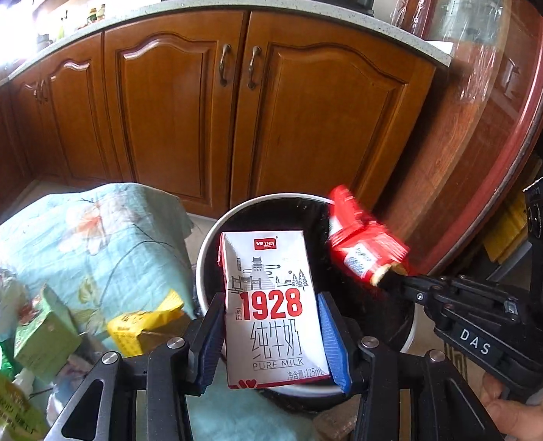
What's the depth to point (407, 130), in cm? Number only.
51.8

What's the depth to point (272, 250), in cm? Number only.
13.0

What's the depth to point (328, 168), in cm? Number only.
65.0

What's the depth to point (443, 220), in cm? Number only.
50.4

